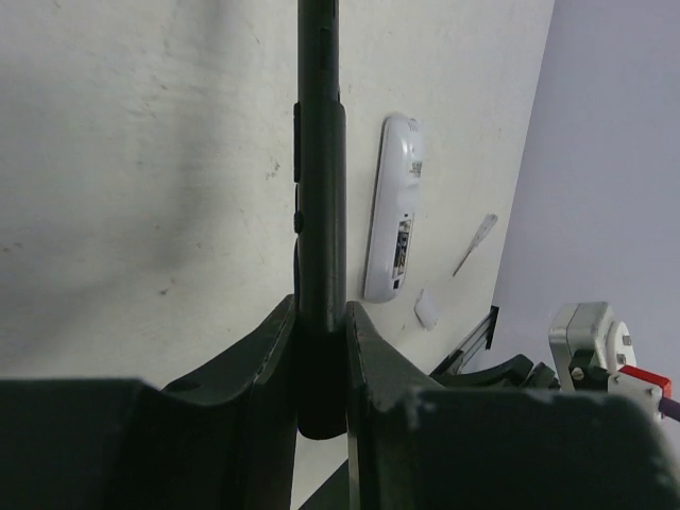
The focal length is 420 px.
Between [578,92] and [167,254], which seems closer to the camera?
[167,254]

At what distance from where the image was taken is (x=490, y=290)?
0.751 metres

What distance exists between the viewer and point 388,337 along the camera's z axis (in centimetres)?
39.9

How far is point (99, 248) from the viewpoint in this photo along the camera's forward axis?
0.149m

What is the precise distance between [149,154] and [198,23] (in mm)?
55

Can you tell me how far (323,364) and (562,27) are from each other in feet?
2.615

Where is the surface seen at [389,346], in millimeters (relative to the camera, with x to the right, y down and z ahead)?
(12, 20, 98)

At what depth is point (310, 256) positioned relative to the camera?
109 millimetres

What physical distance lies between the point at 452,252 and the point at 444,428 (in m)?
0.493

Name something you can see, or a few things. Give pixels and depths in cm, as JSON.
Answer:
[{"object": "thin pale stick", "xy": [473, 243], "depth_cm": 57.8}, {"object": "long black remote", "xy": [320, 160], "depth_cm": 10.9}]

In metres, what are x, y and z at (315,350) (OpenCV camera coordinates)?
(-0.006, 0.023, 0.108)

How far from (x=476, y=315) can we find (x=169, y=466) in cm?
71.5

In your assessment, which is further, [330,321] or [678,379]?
[678,379]

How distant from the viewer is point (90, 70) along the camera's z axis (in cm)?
13.3

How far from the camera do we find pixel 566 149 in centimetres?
70.8

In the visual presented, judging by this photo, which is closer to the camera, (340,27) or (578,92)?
(340,27)

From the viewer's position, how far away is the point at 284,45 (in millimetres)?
201

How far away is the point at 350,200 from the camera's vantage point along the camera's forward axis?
28.3 centimetres
